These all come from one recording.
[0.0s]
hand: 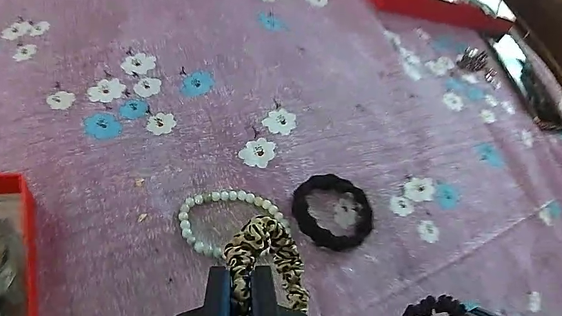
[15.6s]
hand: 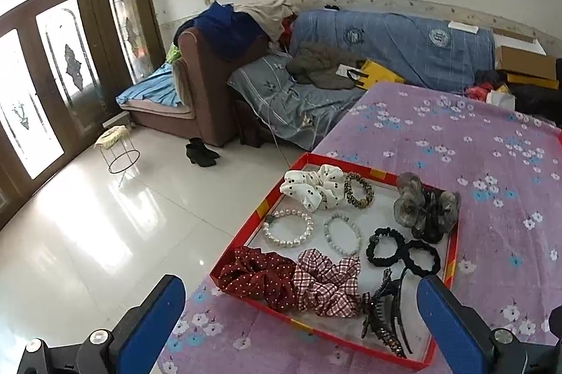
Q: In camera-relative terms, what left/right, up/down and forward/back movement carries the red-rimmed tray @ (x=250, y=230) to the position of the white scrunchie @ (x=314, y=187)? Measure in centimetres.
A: right by 8.9 centimetres, then up by 5.8 centimetres, then forward by 3.4 centimetres
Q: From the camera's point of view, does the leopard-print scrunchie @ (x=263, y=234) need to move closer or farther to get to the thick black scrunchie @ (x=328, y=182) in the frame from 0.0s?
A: farther
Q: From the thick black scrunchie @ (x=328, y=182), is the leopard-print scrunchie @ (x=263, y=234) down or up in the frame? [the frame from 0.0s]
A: down
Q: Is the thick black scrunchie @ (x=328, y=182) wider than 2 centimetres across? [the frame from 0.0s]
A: yep
